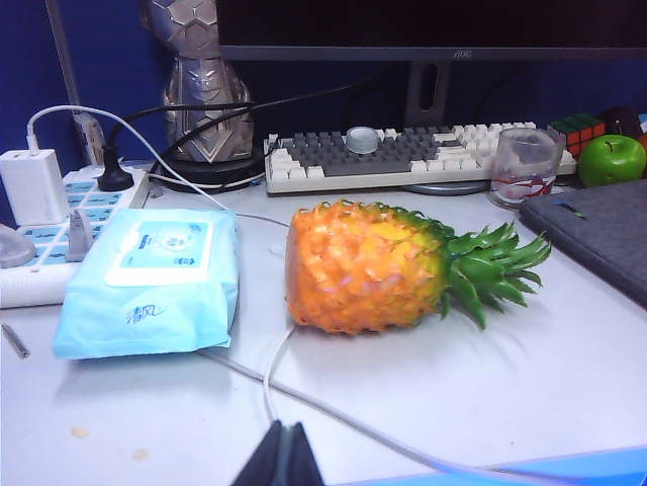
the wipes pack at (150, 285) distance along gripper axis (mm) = 215
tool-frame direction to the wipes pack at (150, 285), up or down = down
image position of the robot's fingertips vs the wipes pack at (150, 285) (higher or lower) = lower
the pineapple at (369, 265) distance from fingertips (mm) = 229
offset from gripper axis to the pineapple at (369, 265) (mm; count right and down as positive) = [33, 89]
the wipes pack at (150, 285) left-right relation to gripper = left
